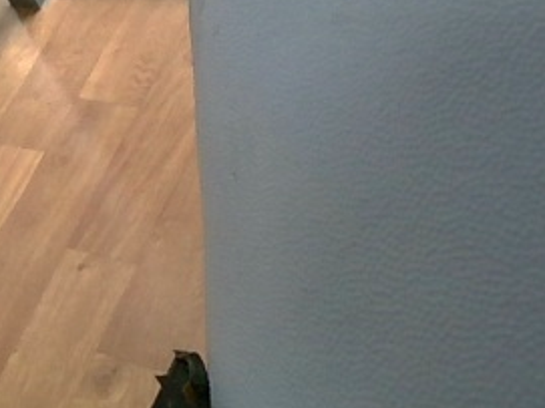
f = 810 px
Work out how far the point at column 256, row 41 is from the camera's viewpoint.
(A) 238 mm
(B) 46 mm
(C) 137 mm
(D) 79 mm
D

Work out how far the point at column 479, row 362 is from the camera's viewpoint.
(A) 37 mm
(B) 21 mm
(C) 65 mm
C

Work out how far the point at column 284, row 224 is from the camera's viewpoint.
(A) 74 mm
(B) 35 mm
A

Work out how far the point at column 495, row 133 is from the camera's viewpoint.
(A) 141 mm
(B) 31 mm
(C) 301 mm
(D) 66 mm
D

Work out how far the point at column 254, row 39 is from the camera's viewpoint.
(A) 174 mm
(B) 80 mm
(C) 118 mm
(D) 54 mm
B

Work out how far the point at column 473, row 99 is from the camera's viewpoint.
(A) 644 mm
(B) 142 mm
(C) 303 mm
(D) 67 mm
D

